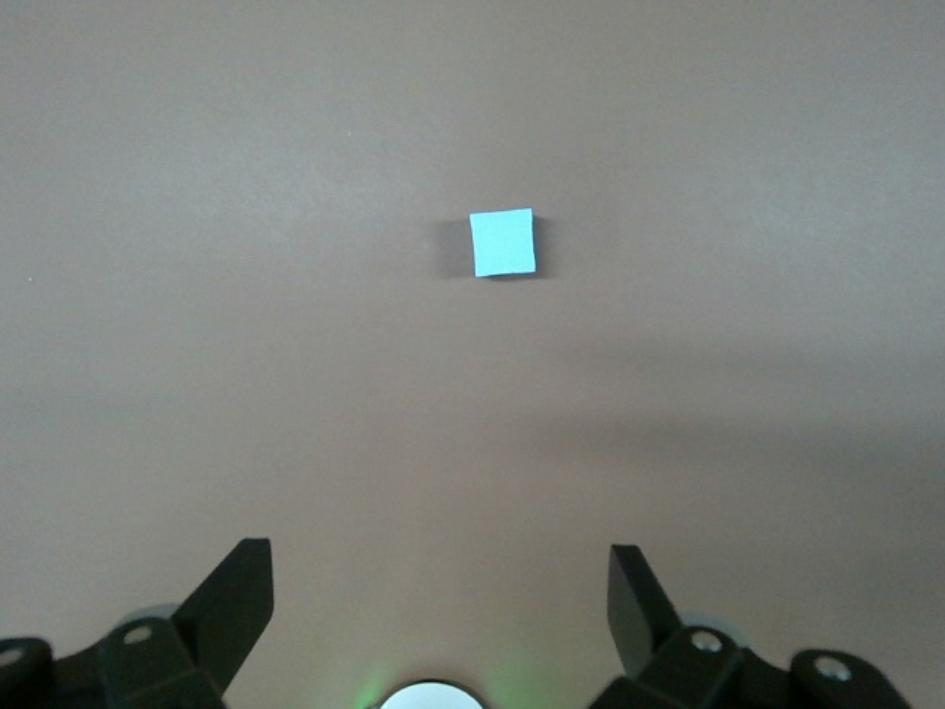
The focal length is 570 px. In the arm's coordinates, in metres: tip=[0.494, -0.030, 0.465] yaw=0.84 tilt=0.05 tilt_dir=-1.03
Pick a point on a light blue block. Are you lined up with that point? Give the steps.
Light blue block: pixel (504, 237)
Where the gripper would land: (474, 359)
Offset right in the picture ≈ 0.033 m
Offset up in the picture ≈ 0.126 m
Picture right, in the arm's axes = (cos(yaw), sin(yaw)) = (cos(0.84), sin(0.84)) = (0.667, 0.745)
Picture up, in the arm's axes = (-sin(yaw), cos(yaw)) = (-0.745, 0.667)
Move = offset right · picture right + offset up · picture up = 0.033 · (0.667, 0.745) + 0.126 · (-0.745, 0.667) = (-0.072, 0.109) m
Goal = tip + move = (0.494, -0.030) + (-0.072, 0.109) = (0.422, 0.079) m
Distance to move = √((-0.072)² + 0.109²) = 0.131 m
Lined up (within 0.02 m)? 0.131 ≥ 0.02, so no
